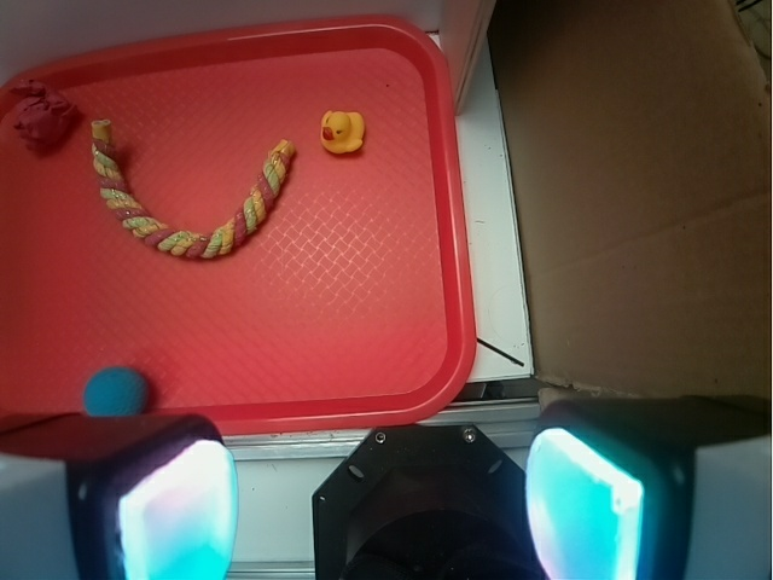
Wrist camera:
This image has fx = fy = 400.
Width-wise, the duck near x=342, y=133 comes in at 2.9 cm.
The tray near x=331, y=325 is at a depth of 28.1 cm.
